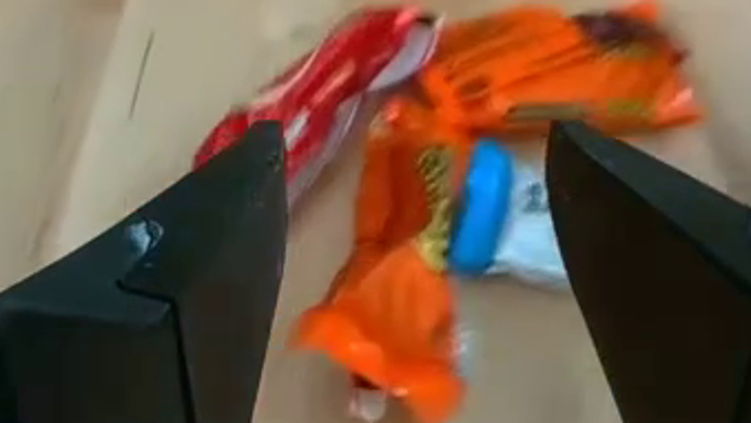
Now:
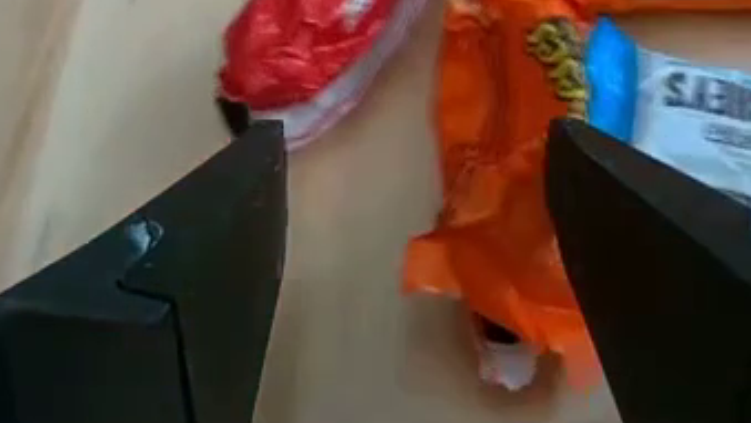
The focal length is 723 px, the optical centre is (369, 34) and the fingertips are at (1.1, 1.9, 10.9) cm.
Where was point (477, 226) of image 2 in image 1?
[362, 299]
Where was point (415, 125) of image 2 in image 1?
[341, 223]
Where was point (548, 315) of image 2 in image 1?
[402, 367]
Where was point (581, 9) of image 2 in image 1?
[468, 134]
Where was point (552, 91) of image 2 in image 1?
[430, 202]
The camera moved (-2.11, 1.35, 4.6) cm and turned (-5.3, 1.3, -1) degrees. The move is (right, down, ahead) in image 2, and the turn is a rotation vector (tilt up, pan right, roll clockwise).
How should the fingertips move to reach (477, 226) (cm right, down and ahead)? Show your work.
In image 1: (362, 299)
Lens distortion: small
With the camera's turn undone = (362, 299) rotated by (5.3, -1.3, 1) degrees = (342, 225)
Shift in x = 342 − 477 = -135 px
Pixels from centre = 342 − 369 = -27 px
Depth = (focal length × move right − pixels from centre × move ahead) ÷ shift = (723 × (-2.11) − (-27) × 4.6) ÷ (-135) = (-1525.53 − (-124.2)) ÷ (-135) = -1401.33 ÷ (-135) = 10.4 cm
Right of the camera = (x − centre x) × depth ÷ focal length = (477 − 369) × 10.4 ÷ 723 = 1.6 cm
Down from the camera = (y − centre y) × depth ÷ focal length = (226 − 34) × 10.4 ÷ 723 = 2.8 cm
From the fingertips = (right, down, depth) − fingertips = (1.6, 2.8, 10.4) − (1.1, 1.9, 10.9) = (0.5, 0.9, -0.5) cm
Between the fingers? yes
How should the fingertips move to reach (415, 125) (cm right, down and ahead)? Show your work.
In image 1: (341, 223)
Lens distortion: small
With the camera's turn undone = (341, 223) rotated by (5.3, -1.3, 1) degrees = (323, 153)
Shift in x = 323 − 415 = -92 px
Pixels from centre = 323 − 369 = -46 px
Depth = (focal length × move right − pixels from centre × move ahead) ÷ shift = (723 × (-2.11) − (-46) × 4.6) ÷ (-92) = (-1525.53 − (-211.6)) ÷ (-92) = -1313.93 ÷ (-92) = 14.3 cm
Right of the camera = (x − centre x) × depth ÷ focal length = (415 − 369) × 14.3 ÷ 723 = 0.9 cm
Down from the camera = (y − centre y) × depth ÷ focal length = (125 − 34) × 14.3 ÷ 723 = 1.8 cm
From the fingertips = (right, down, depth) − fingertips = (0.9, 1.8, 14.3) − (1.1, 1.9, 10.9) = (-0.2, -0.1, 3.4) cm
Between the fingers? no
